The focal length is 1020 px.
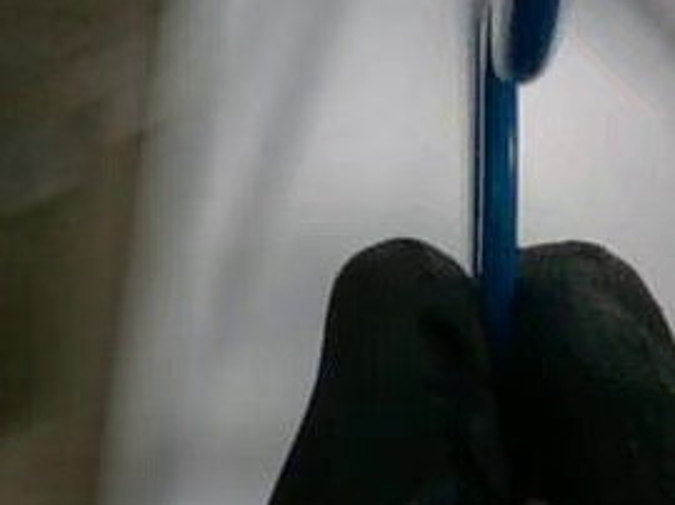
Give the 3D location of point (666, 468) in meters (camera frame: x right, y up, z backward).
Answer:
(0.021, -0.014, -0.063)

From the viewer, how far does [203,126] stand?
0.677 ft

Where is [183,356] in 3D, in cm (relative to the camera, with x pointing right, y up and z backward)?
(-2.9, -2.0, -19.7)

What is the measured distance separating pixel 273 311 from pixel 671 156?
0.378ft

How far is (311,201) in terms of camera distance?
0.21 metres

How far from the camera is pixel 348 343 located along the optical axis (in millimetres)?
78

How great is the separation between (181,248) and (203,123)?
26mm

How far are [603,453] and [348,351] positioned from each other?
2.1 cm

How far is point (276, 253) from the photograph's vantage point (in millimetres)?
207

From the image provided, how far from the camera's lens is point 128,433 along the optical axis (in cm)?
19.1

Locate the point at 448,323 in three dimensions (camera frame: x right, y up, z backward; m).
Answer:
(0.009, -0.006, -0.078)

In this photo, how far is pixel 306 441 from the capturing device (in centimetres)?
7.2

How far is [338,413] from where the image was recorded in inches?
2.80

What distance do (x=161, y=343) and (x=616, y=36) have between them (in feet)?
0.46

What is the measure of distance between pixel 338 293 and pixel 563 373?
0.02 meters

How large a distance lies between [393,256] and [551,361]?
18 mm

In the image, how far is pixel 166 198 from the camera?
201 mm

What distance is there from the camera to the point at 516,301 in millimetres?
84
